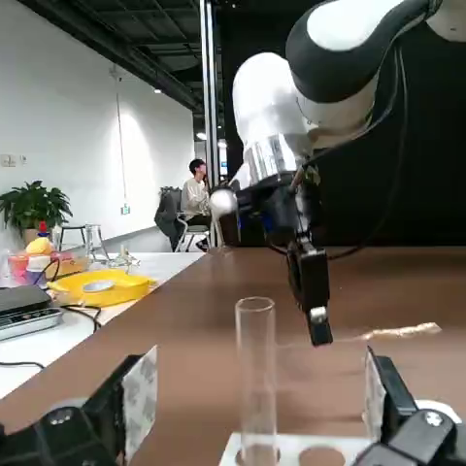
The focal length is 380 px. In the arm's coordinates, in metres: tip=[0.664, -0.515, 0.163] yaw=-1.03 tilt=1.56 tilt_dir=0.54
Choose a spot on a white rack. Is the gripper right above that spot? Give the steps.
White rack: pixel (299, 449)
Spot straight below the gripper: below the picture
Offset right in the picture ≈ 0.015 m
Offset up in the picture ≈ 0.034 m
Picture right, in the arm's axes = (cos(yaw), sin(yaw)) = (cos(-1.03), sin(-1.03)) = (0.515, -0.857)
Picture up, in the arm's axes = (-sin(yaw), cos(yaw)) = (0.857, 0.515)
Move = offset right × picture right + offset up × picture up = 0.015 × (0.515, -0.857) + 0.034 × (0.857, 0.515) = (0.037, 0.005) m
Target = tip + move = (0.664, -0.515) + (0.037, 0.005) = (0.701, -0.510) m
Distance to move = √(0.037² + 0.005²) = 0.037 m
Lined up (within 0.02 m)? 0.037 ≥ 0.02, so no
